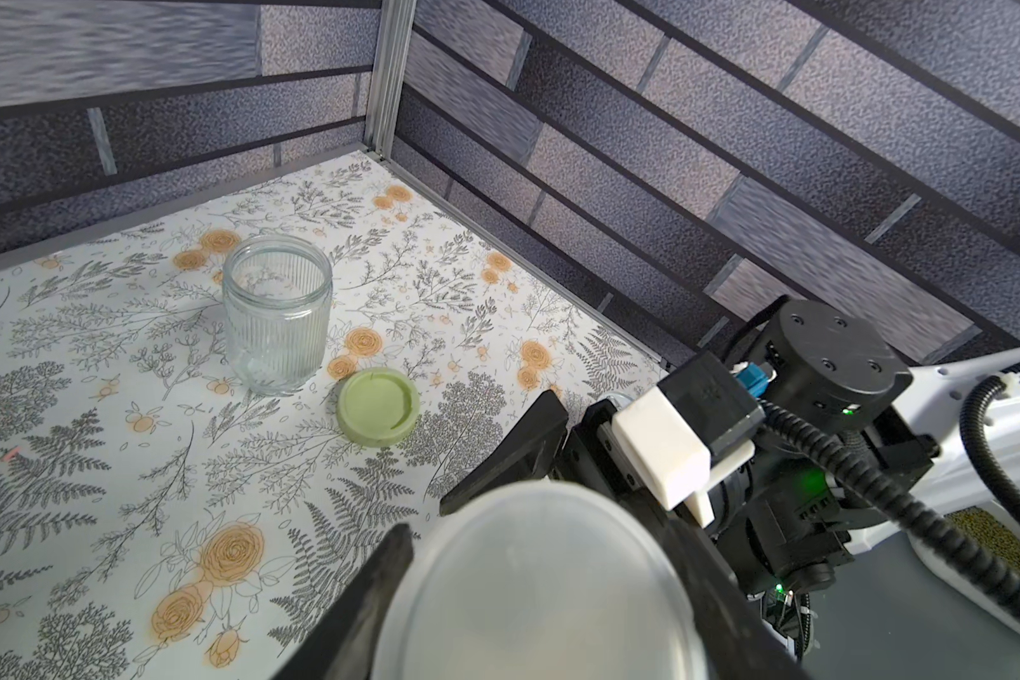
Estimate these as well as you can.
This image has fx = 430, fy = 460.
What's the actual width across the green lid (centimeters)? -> 7.8
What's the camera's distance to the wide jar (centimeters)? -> 34.9
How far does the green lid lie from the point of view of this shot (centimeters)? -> 44.6
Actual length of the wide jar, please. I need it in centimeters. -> 14.0
